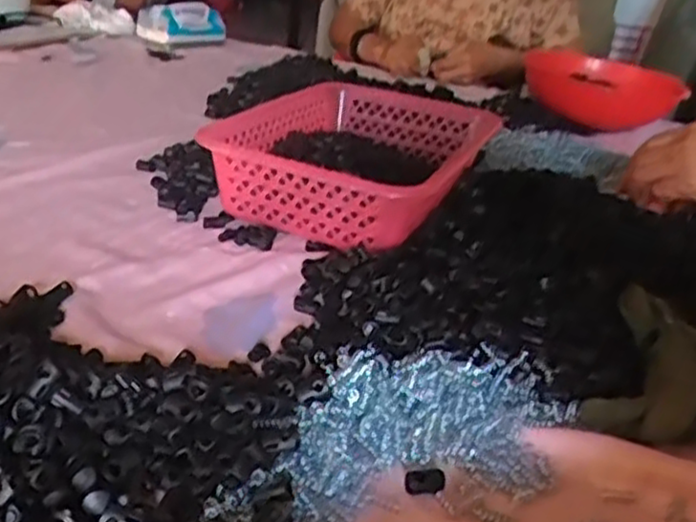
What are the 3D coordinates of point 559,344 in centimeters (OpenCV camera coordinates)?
(14.5, 5.8, 51.4)

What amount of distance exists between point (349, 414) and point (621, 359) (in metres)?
0.192

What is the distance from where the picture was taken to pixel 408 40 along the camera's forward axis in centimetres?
121.1

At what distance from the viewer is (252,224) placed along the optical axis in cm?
63.7

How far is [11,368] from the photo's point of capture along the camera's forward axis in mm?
359

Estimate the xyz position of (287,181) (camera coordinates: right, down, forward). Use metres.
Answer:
(-0.049, -0.064, 0.589)

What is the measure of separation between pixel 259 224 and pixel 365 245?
0.325ft

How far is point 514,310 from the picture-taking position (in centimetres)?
54.6

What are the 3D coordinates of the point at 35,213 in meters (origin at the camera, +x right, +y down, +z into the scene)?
(-0.272, -0.041, 0.626)

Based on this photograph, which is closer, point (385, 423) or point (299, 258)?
point (385, 423)

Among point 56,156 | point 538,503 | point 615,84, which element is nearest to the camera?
point 538,503

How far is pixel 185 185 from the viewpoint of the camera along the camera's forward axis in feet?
2.289

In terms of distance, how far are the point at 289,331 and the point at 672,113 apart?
783 mm

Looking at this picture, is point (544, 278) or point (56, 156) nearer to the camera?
point (544, 278)

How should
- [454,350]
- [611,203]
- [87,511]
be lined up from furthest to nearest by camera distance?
1. [611,203]
2. [454,350]
3. [87,511]

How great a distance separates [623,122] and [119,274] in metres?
0.807

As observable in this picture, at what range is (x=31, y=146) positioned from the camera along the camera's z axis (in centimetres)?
75.3

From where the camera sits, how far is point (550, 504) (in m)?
0.390

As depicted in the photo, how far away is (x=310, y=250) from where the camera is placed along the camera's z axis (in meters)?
0.621

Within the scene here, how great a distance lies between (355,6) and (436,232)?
2.696ft

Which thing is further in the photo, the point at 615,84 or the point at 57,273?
the point at 615,84

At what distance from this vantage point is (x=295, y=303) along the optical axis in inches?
21.14

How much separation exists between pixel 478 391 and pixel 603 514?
0.096 meters
